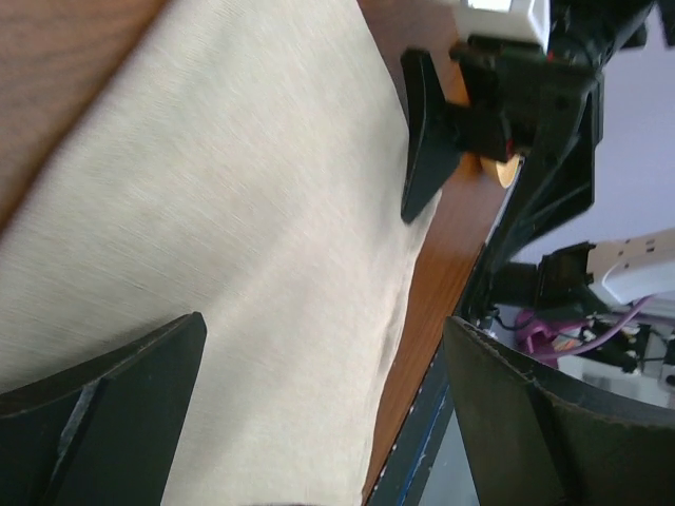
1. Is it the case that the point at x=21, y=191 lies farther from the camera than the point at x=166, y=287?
no
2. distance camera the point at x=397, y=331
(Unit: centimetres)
31.4
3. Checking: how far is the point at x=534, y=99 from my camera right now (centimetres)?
23.2
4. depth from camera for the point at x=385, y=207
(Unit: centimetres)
29.1
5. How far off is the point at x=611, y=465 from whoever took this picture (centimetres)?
5.7
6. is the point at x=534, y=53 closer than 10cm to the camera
no
